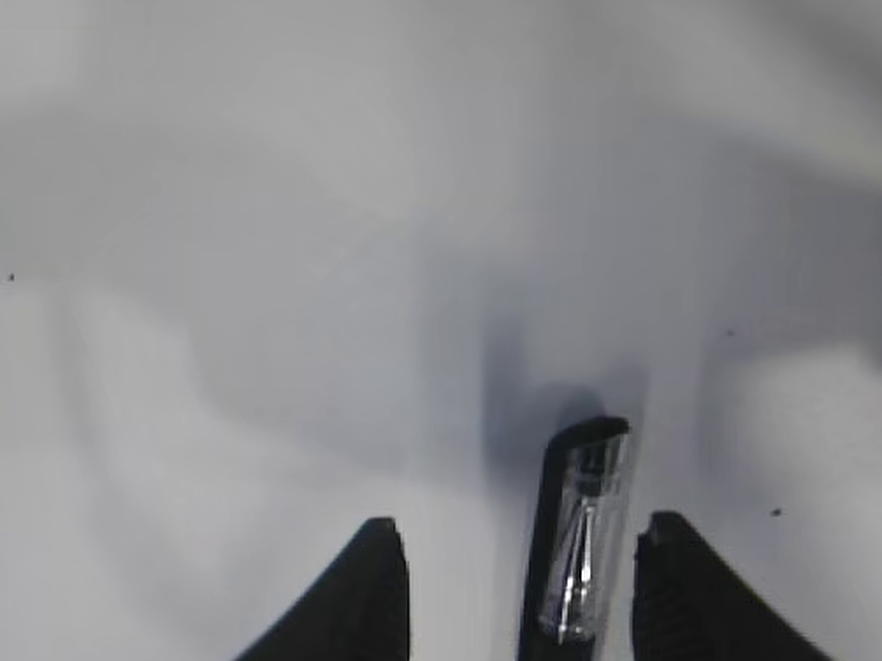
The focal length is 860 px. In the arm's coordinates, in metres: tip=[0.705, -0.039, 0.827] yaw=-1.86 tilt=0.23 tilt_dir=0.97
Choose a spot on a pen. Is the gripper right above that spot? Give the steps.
Pen: at (577, 551)
Going straight down, the gripper lands at: (542, 467)
Gap right in the image ≈ 0.007 m
Gap up in the image ≈ -0.013 m
Image right, in the arm's axes = (cos(yaw), sin(yaw)) = (cos(-1.86), sin(-1.86)) = (-0.285, -0.958)
Image up, in the arm's axes = (-sin(yaw), cos(yaw)) = (0.958, -0.285)
Move = gap right · image right + gap up · image up = 0.007 · (-0.285, -0.958) + (-0.013) · (0.958, -0.285) = (-0.014, -0.003) m
Goal = tip + move = (0.705, -0.039) + (-0.014, -0.003) = (0.691, -0.042) m
Distance to move = √((-0.014)² + (-0.003)²) = 0.014 m
Lined up (within 0.02 m)? 0.014 < 0.02, so yes
